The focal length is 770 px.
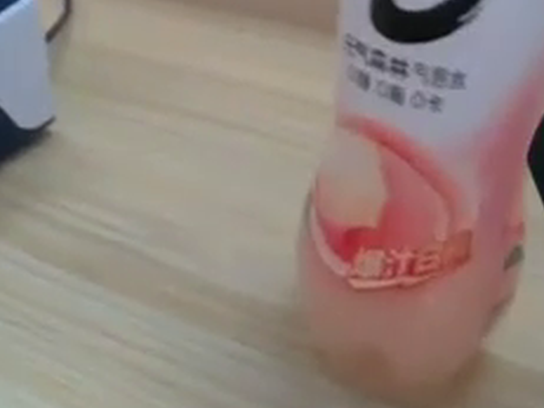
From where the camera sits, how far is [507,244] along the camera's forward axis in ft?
0.721

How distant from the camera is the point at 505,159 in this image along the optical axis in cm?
19.9

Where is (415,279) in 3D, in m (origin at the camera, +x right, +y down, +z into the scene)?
(0.038, 0.020, 0.216)

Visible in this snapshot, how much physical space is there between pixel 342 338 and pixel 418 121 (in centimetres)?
7.6

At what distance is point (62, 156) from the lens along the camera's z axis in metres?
0.341

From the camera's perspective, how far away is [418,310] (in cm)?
22.1

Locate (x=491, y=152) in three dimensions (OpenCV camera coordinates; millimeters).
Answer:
(53, -13, 196)

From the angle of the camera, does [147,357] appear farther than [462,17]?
Yes

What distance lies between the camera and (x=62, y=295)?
0.268 meters

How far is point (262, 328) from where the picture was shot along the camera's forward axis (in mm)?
263

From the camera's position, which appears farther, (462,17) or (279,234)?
(279,234)

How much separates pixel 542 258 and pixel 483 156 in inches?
4.81

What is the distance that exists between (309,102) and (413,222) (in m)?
0.201

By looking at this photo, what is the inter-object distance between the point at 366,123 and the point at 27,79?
18.9 cm

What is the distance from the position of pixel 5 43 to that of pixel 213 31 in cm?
18.3

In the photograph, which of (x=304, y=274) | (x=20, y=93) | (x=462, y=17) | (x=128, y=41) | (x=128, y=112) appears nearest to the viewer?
(x=462, y=17)

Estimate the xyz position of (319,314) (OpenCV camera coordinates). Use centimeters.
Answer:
(1.3, 3.4, 23.9)

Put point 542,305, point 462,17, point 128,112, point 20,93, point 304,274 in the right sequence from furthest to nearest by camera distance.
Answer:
1. point 128,112
2. point 20,93
3. point 542,305
4. point 304,274
5. point 462,17

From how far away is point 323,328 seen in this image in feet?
0.787

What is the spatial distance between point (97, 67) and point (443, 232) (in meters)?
0.273

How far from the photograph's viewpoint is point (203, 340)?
0.257 m

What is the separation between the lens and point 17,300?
26.4cm

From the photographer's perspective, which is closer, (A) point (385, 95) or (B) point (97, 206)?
(A) point (385, 95)
